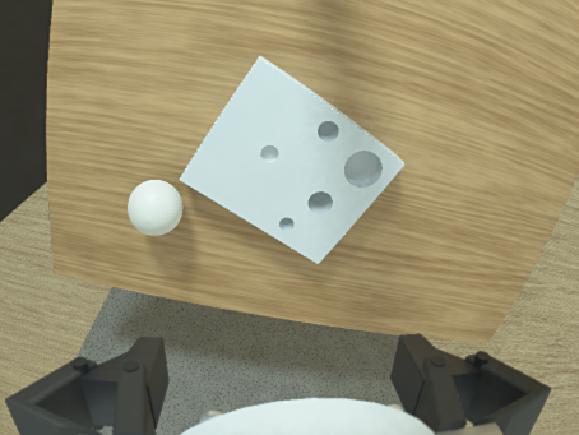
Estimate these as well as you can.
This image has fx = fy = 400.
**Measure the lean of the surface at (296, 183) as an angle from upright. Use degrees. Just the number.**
90

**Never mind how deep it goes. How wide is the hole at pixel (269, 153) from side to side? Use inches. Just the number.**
0.8

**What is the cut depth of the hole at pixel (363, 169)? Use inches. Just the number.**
0.9

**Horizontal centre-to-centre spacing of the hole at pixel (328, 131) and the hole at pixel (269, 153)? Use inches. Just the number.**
2.7

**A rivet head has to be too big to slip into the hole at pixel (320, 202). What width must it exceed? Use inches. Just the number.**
1.2

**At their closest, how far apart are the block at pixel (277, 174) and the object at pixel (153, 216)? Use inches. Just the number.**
0.6

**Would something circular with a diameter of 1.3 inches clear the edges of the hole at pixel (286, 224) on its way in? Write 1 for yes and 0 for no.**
0

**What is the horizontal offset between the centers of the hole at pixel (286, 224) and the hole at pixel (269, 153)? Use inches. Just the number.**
3.6

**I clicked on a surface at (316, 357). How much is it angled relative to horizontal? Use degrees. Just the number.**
90

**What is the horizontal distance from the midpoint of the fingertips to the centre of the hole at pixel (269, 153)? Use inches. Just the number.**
1.8

